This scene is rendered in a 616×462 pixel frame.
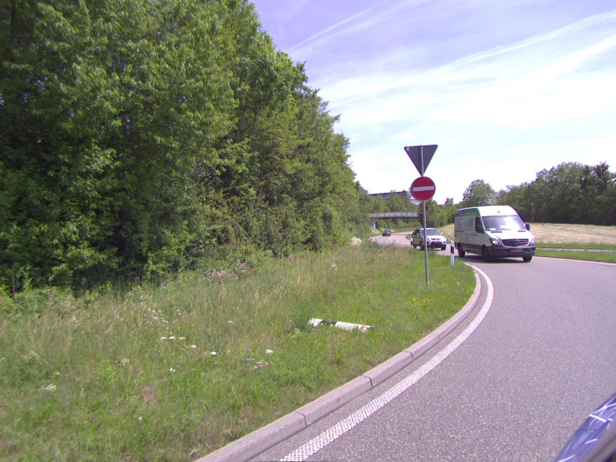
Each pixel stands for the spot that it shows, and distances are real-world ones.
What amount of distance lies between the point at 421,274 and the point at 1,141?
11.4 m

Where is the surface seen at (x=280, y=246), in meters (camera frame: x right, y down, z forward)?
(-1.32, 0.72, 18.46)

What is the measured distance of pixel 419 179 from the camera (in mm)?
9605

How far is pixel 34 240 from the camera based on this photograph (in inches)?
303

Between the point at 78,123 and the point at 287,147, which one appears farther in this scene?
the point at 287,147

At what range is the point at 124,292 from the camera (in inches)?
356

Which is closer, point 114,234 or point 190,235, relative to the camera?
point 114,234

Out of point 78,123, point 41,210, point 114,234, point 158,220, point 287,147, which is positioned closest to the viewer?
point 78,123

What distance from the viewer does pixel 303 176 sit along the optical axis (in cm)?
2212

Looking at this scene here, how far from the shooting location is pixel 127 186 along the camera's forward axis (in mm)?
9090

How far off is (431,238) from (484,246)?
11.2 metres

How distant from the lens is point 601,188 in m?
69.6

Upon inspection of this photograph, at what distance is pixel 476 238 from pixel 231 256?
12029 mm

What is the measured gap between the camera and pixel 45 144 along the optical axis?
9377 millimetres

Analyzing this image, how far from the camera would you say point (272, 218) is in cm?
1819

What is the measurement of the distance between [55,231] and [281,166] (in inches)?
478

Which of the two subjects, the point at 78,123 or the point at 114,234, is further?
the point at 114,234

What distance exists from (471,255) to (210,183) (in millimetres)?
14751

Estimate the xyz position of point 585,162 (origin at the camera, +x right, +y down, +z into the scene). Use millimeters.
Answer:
(52293, -12440, 73935)

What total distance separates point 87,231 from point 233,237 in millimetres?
8847

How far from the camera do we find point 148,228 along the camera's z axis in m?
10.6

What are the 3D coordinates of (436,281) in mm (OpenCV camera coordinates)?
(3505, 1311, 10565)

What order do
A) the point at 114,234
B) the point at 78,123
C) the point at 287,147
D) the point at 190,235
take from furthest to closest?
the point at 287,147
the point at 190,235
the point at 114,234
the point at 78,123
